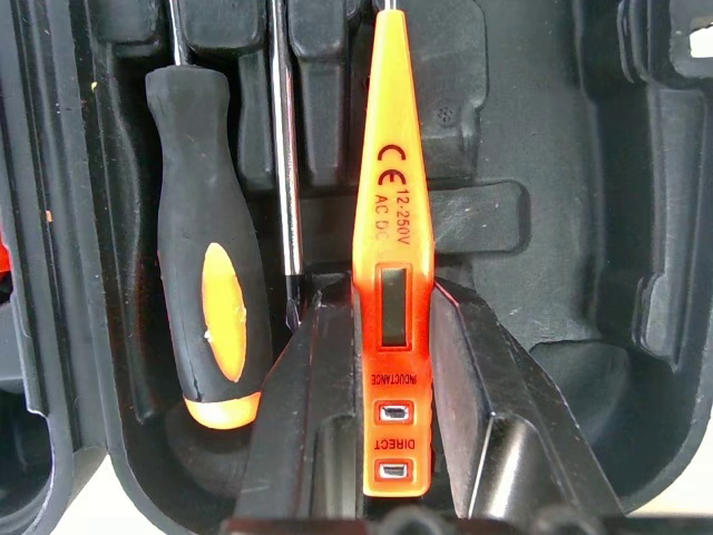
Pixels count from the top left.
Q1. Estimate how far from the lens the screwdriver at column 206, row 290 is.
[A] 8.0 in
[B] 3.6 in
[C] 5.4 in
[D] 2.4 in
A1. [B]

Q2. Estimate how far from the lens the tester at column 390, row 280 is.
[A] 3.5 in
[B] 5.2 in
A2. [A]

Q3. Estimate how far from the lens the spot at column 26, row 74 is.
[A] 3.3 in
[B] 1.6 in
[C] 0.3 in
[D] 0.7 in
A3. [A]

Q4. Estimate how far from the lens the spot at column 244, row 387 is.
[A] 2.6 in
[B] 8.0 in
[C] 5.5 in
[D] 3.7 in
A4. [D]

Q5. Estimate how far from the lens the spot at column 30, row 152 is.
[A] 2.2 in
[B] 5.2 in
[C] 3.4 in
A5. [C]

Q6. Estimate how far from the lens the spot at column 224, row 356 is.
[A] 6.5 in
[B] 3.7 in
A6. [B]

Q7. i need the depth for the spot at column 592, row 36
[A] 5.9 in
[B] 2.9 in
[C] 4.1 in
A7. [C]

